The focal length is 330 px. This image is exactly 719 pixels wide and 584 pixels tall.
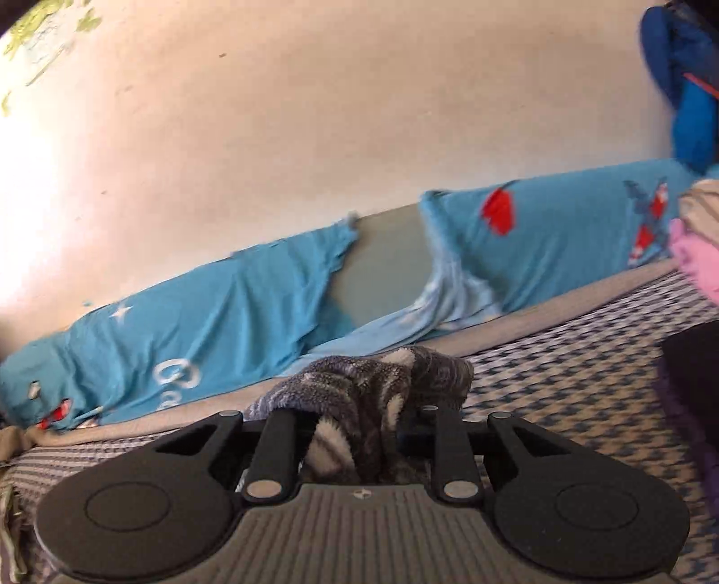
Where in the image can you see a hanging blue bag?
(686, 81)

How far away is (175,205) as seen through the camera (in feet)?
1.402

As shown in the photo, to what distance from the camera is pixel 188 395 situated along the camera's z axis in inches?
16.04

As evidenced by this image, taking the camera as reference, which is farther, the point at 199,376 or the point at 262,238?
the point at 262,238

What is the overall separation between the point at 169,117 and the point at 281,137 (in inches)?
7.24

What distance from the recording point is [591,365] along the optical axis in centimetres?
29.2

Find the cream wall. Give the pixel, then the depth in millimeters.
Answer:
(313,112), 401 millimeters

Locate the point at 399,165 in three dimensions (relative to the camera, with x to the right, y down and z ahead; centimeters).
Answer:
(5.3, -20.5, 43.9)

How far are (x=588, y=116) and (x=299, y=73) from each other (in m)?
0.492

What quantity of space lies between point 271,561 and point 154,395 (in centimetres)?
47.4

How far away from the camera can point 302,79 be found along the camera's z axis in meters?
0.380

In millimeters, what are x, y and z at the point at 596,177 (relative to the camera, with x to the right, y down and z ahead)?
(363, -208, 394)

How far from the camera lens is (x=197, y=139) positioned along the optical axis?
395mm

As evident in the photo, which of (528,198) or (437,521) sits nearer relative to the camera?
(437,521)

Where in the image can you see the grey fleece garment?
[374, 386]

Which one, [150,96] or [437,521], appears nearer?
[437,521]

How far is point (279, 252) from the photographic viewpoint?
0.400 meters

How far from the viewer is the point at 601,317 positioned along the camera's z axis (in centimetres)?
34.8

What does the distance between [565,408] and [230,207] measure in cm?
48.1

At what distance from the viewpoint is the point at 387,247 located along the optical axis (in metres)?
0.393
